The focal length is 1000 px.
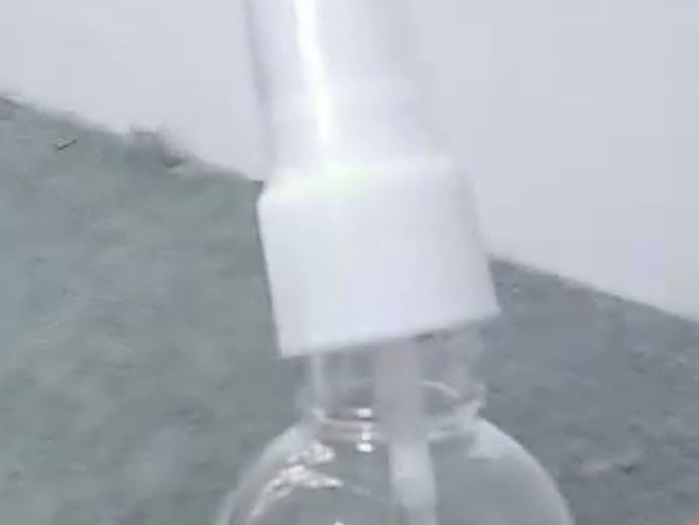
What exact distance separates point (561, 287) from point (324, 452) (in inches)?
14.25

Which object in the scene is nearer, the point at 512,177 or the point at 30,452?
the point at 30,452

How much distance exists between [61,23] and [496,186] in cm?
28.3

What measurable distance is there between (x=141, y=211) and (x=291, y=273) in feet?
1.323

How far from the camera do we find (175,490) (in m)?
0.329

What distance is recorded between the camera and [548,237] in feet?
1.582

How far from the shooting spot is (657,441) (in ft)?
1.179

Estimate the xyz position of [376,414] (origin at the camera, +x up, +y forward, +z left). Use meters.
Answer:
(-0.015, 0.099, -0.003)

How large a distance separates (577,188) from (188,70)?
231 mm

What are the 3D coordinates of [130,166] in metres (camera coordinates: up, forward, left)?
(0.048, 0.531, 0.111)

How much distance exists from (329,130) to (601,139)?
1.220 ft

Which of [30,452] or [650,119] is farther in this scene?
[650,119]

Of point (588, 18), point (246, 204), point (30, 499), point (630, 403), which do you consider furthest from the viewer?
point (246, 204)

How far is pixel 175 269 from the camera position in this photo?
1.463 ft

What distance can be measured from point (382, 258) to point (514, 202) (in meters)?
0.402

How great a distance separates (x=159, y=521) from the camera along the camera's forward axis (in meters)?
0.316

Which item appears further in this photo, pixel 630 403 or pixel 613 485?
pixel 630 403

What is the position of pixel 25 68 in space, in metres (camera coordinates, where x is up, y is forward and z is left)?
(0.116, 0.645, 0.195)

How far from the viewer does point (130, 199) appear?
501 millimetres

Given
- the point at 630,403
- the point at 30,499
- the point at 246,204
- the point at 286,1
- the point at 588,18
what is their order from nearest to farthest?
1. the point at 286,1
2. the point at 30,499
3. the point at 630,403
4. the point at 588,18
5. the point at 246,204

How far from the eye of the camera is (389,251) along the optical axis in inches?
3.67

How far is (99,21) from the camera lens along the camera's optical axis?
595mm

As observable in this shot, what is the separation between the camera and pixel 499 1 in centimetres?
45.3
